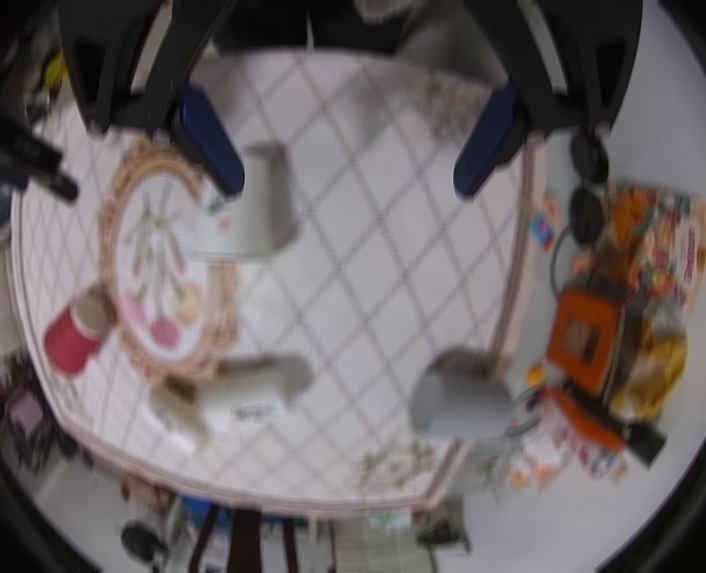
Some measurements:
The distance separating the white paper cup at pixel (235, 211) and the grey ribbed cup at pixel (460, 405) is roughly 272 millimetres.
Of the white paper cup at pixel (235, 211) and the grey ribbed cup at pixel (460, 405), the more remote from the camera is the grey ribbed cup.
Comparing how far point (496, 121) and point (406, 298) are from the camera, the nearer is point (496, 121).
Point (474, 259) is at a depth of 277 millimetres.
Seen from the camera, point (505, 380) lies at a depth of 327 millimetres.
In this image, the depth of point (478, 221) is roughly 269 millimetres.
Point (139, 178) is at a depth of 222 millimetres.
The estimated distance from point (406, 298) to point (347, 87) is 227 millimetres.
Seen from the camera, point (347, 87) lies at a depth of 226 millimetres.
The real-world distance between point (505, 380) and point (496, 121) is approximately 373 millimetres.
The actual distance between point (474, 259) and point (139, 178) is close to 389 millimetres.
